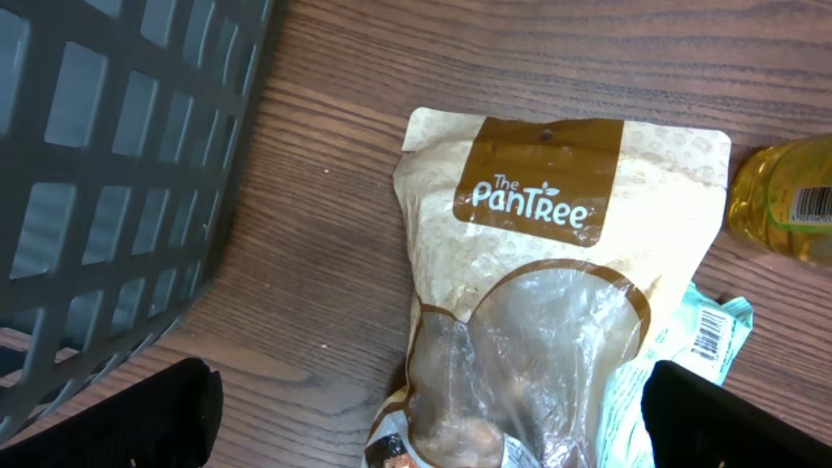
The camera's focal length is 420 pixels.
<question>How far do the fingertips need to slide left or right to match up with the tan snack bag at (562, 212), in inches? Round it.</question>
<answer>Right by 3 inches.</answer>
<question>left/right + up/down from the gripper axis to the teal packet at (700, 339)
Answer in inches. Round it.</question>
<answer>Right by 6 inches; down by 3 inches.</answer>
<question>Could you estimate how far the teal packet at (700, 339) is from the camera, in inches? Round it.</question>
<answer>~8 inches.</answer>
